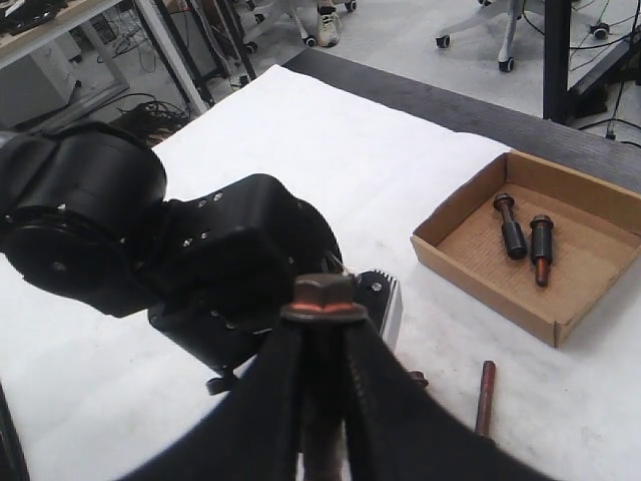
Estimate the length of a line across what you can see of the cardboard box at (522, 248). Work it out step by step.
Real span ~ 15.8 cm
Edge pixels: (486, 306), (574, 170)
Span in pixels = sqrt((574 - 486)**2 + (306 - 170)**2) = 162 px
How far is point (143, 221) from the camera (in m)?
0.24
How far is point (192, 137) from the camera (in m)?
0.81
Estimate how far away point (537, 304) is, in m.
0.43
